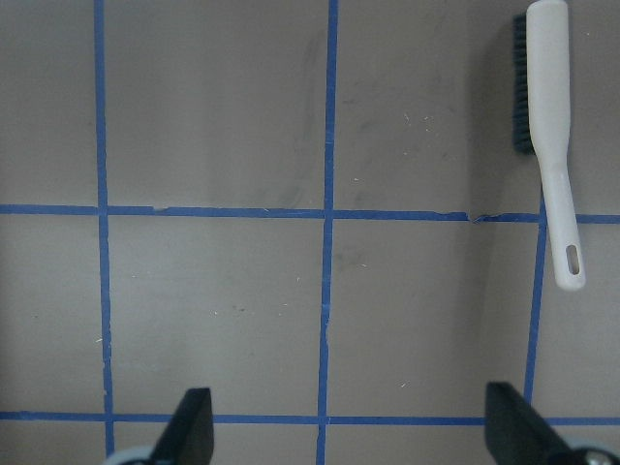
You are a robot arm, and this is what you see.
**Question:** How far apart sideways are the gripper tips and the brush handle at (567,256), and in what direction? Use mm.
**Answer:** 221 millimeters right.

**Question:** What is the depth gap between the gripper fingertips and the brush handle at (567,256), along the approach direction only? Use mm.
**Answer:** About 259 millimeters.

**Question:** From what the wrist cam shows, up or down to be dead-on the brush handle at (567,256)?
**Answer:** Up.

